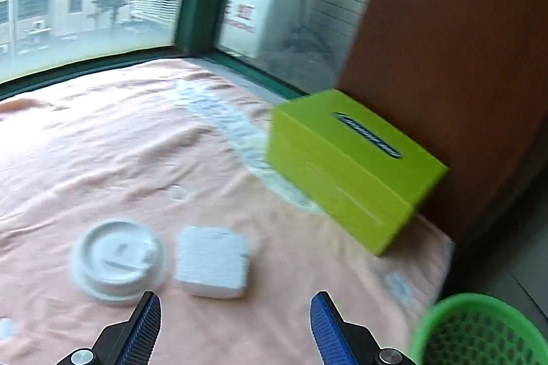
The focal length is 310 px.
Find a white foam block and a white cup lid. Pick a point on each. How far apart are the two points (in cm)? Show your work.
White foam block: pixel (213, 260), depth ≈ 26.2 cm
White cup lid: pixel (118, 262), depth ≈ 24.9 cm
Offset across the image ≈ 8.0 cm
Depth offset = 26.2 - 24.9 = 1.3 cm
Total distance = √(offset across the image² + depth offset²) = √(8.0² + 1.3²) = 8.1 cm
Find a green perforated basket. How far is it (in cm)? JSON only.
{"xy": [469, 328], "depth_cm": 29.2}
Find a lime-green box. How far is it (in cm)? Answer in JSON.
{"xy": [338, 151], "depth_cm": 31.7}
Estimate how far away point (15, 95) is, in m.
0.45
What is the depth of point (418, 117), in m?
0.36
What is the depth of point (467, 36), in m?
0.25
